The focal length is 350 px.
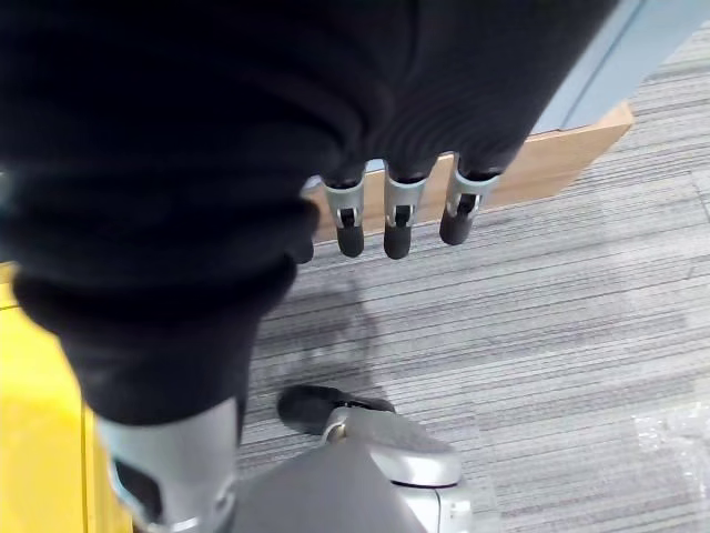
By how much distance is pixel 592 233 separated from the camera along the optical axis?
538 mm

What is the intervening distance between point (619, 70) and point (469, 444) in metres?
0.481

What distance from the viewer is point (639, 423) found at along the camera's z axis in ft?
1.629

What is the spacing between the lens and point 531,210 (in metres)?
0.557

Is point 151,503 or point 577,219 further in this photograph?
point 577,219

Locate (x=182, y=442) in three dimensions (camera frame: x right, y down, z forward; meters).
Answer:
(-0.032, 0.033, 0.073)

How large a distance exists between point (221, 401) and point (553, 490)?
0.604m

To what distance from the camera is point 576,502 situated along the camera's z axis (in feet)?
1.615

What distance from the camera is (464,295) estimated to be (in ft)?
1.825

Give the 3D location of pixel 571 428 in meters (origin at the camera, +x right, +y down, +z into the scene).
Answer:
(0.345, 0.214, 0.516)

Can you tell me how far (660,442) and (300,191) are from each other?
26.47 inches

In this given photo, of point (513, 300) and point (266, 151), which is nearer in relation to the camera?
point (266, 151)

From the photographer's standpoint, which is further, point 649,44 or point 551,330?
point 551,330

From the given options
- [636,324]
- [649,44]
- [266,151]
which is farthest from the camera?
[636,324]

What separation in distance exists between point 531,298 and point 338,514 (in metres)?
0.497

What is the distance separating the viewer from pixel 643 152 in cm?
53.9

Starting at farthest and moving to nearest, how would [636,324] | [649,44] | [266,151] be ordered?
[636,324] > [649,44] > [266,151]

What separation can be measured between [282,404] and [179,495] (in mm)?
498

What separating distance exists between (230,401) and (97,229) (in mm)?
44

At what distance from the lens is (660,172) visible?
1.750 ft

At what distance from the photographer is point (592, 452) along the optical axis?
0.504 meters

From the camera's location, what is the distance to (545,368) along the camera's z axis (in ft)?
1.742

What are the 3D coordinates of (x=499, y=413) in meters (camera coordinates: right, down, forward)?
(0.244, 0.197, 0.528)
